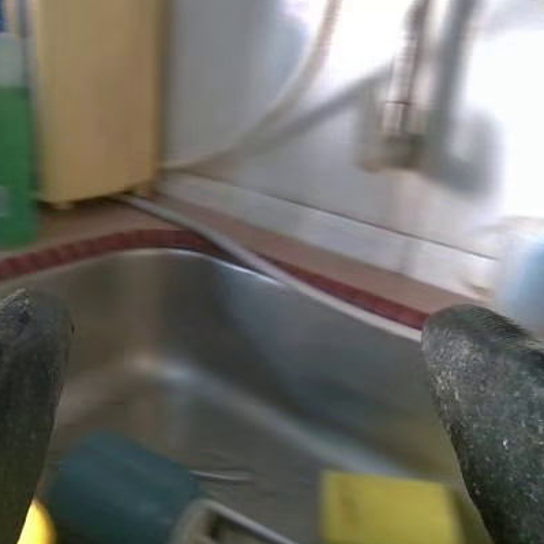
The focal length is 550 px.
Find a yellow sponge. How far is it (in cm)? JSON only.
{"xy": [396, 522], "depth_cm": 38.7}
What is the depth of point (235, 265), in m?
0.509
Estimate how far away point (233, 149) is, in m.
0.582
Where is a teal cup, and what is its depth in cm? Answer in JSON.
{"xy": [117, 509], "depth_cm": 34.9}
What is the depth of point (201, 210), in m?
0.618
